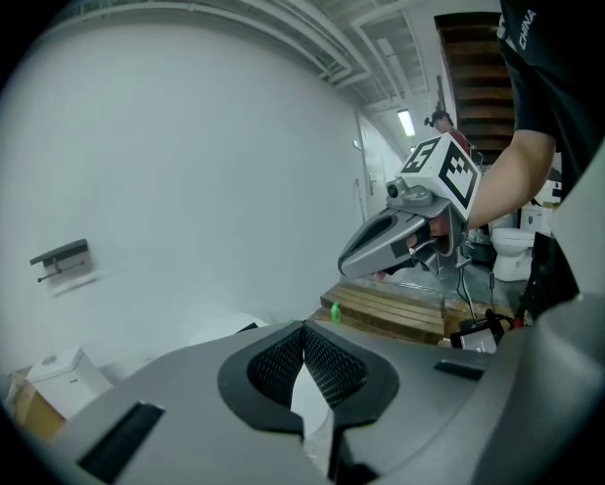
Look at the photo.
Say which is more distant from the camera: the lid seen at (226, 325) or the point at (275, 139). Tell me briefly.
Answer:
I'd go with the point at (275, 139).
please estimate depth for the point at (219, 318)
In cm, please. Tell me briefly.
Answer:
Roughly 69.8 cm.
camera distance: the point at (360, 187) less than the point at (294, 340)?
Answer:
No.
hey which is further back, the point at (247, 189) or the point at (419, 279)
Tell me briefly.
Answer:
It's the point at (419, 279).
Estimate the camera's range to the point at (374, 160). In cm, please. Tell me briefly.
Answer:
Looks like 219.8 cm.
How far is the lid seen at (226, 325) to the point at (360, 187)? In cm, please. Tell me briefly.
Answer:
About 204.6 cm.
